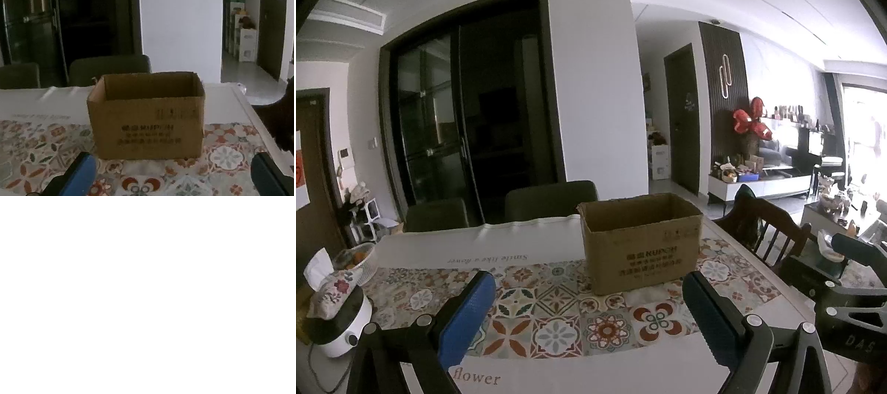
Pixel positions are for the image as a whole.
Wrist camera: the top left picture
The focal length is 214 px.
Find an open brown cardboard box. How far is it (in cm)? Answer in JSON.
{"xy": [147, 115], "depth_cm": 40.3}
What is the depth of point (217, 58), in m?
1.61
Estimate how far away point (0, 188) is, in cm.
33.0
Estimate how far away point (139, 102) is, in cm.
39.1
